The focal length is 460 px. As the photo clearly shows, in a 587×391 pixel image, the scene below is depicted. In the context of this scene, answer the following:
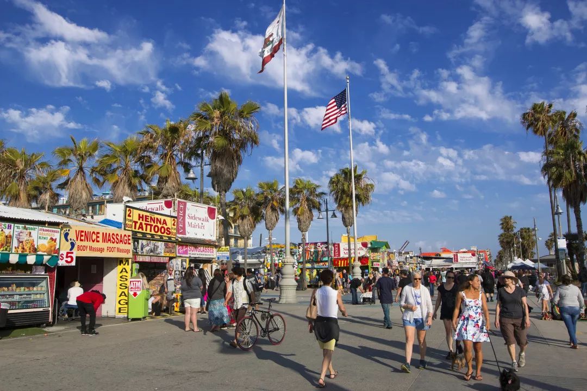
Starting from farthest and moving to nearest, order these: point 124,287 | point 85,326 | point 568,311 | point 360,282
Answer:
point 360,282, point 124,287, point 85,326, point 568,311

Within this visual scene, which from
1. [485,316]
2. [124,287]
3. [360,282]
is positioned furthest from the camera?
[360,282]

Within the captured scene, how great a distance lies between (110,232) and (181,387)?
9604mm

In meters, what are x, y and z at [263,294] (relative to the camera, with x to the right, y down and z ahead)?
(-2.09, 6.96, 32.16)

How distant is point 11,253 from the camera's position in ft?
38.0

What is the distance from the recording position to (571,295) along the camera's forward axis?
949cm

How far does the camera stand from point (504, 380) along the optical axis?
5.82 meters

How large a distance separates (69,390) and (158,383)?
1.18 metres

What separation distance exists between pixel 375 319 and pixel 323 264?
34.0m

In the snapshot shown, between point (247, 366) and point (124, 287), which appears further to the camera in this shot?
point (124, 287)

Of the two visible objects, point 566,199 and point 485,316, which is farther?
point 566,199

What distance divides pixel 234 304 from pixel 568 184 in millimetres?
31919

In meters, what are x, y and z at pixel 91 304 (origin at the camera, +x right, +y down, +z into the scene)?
(-5.13, 2.76, 11.55)

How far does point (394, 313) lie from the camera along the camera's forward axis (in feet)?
55.2

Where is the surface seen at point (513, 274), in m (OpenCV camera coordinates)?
(3.65, 1.31, 7.57)

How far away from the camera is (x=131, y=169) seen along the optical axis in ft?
87.2

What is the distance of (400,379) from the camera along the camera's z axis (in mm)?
6777

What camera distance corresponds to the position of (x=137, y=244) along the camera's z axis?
53.1ft

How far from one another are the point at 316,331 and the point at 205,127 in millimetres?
16895

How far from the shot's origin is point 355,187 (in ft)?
131

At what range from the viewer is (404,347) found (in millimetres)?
9680

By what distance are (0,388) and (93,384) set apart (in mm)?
1239

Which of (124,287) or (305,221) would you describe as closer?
(124,287)
